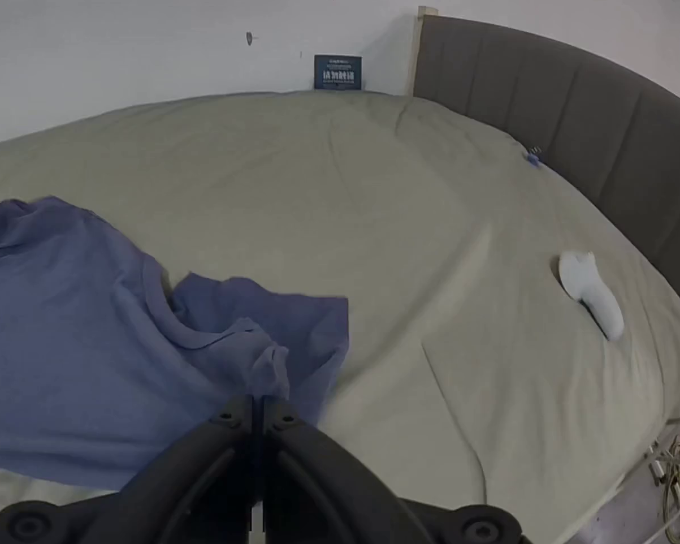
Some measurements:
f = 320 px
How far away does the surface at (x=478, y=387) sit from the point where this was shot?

25.9 centimetres

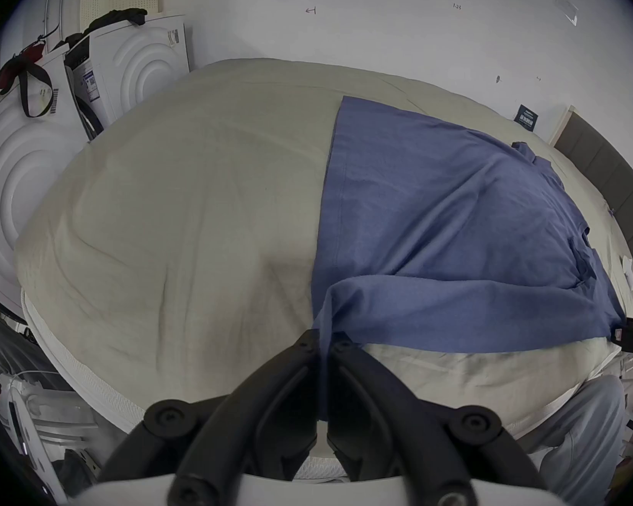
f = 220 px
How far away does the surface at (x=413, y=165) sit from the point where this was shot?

24.8 centimetres

